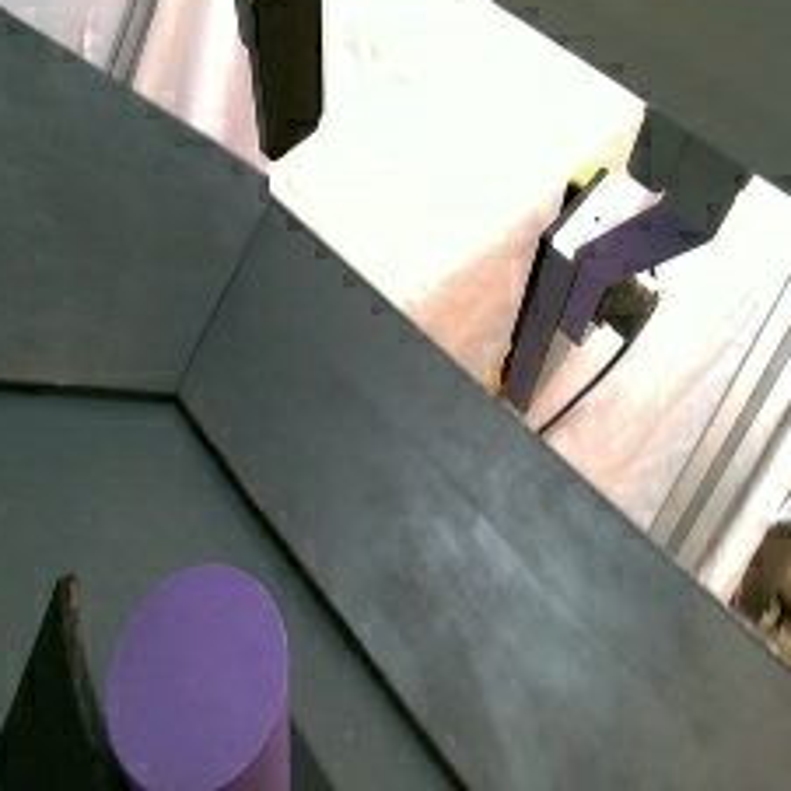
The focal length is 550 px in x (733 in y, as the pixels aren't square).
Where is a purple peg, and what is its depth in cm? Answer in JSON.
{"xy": [197, 694], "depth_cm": 14.8}
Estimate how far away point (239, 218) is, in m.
0.576
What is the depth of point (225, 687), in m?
0.150
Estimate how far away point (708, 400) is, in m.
0.484
